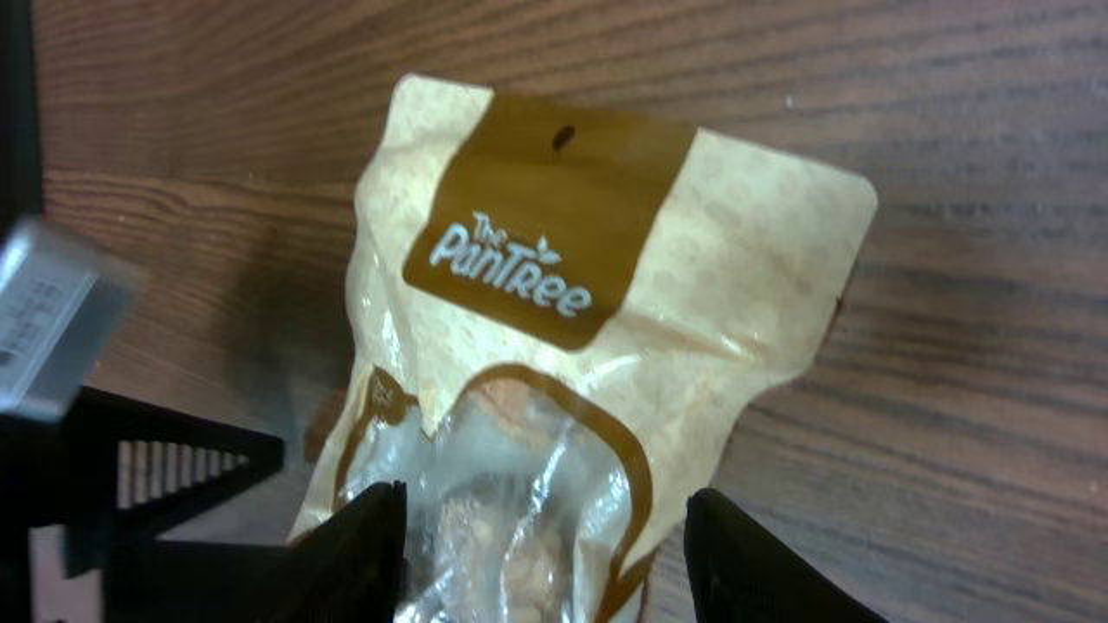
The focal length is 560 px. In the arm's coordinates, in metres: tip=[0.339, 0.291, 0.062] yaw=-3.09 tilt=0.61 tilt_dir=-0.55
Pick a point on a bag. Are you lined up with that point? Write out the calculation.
Bag: pixel (601, 262)
Spot straight below the gripper: (650, 434)
Offset right in the image: about -0.012 m
Offset up in the image: about 0.042 m
Image right, in the arm's axes = (cos(yaw), sin(yaw)) = (cos(-3.09), sin(-3.09)) = (-0.999, -0.052)
Image up, in the arm's axes = (-sin(yaw), cos(yaw)) = (0.052, -0.999)
Move = offset right * image right + offset up * image up = -0.012 * (-0.999, -0.052) + 0.042 * (0.052, -0.999) = (0.014, -0.041) m
New position = tip + move = (0.339, 0.291) + (0.014, -0.041) = (0.353, 0.250) m
Distance to move = sqrt(0.014^2 + (-0.041)^2) = 0.043 m
Lined up (within 0.02 m)? 0.043 >= 0.02, so no
